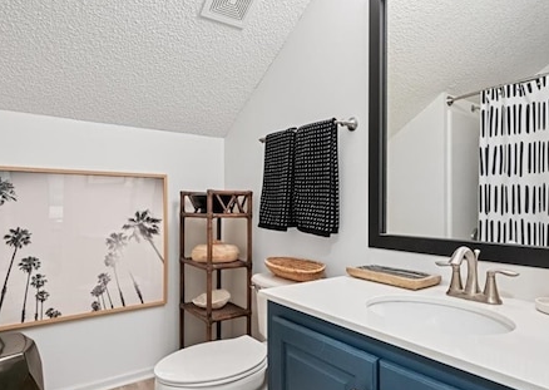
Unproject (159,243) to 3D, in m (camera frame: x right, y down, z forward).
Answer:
(-0.74, 0.31, 2.33)

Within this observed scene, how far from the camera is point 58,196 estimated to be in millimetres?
1985

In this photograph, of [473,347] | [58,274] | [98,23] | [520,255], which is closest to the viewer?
[473,347]

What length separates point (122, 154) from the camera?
7.28 feet

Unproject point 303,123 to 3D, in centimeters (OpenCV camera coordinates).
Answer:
(15, -37, 197)

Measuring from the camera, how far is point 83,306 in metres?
2.05

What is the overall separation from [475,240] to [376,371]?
643 mm

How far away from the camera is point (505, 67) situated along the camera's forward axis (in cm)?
126

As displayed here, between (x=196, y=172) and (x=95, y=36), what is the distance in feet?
3.41

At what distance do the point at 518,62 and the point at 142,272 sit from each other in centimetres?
209

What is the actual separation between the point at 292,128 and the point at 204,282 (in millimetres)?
1282

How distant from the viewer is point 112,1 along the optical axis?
1.60 metres

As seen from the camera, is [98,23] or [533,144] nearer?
[533,144]

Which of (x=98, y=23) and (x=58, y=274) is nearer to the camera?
(x=98, y=23)

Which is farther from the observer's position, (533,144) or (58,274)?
(58,274)

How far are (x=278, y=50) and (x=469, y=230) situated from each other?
139cm

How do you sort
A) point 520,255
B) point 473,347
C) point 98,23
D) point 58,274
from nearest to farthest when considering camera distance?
point 473,347 → point 520,255 → point 98,23 → point 58,274

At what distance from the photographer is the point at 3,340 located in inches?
62.5

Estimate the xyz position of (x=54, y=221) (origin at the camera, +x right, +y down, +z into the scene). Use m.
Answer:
(-1.21, 0.15, 1.97)

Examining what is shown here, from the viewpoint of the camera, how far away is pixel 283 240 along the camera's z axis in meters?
2.09

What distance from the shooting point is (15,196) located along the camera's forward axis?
1.86m

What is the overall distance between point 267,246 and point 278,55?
3.60 ft

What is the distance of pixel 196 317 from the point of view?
8.09 feet
